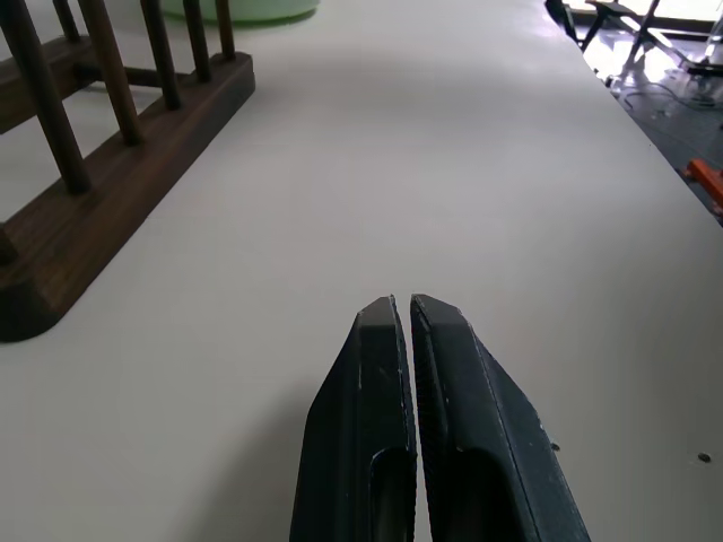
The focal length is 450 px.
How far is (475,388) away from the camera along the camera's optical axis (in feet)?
0.220

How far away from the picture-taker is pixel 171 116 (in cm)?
20.5

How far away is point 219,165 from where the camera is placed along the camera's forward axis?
212mm

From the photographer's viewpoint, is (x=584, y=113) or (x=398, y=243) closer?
(x=398, y=243)

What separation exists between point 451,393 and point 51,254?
12.7cm

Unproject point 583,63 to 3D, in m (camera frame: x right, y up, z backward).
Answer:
(0.185, 0.175, -0.368)

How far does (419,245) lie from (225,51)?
0.184 metres

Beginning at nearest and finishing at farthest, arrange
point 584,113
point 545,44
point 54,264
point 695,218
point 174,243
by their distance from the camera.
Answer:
point 54,264 < point 174,243 < point 695,218 < point 584,113 < point 545,44

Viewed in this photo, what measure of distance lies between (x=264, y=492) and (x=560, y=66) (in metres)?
0.386

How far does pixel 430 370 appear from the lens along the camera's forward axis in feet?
0.237

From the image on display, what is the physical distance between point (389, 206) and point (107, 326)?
116 millimetres

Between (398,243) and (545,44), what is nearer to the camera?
(398,243)

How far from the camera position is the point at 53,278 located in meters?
0.132

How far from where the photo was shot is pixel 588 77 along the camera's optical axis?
343mm

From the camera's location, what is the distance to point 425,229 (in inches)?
7.17

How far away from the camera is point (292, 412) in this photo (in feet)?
0.388

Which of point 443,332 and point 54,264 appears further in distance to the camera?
point 54,264

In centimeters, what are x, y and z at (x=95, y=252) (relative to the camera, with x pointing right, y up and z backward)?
(-9.0, 0.7, -14.9)

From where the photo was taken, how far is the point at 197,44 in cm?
23.2

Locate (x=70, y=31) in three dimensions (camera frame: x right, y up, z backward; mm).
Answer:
(-175, 146, -265)

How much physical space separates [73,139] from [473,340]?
0.150m

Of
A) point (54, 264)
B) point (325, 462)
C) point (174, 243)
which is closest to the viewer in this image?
point (325, 462)

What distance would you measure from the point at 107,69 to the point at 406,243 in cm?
13.0
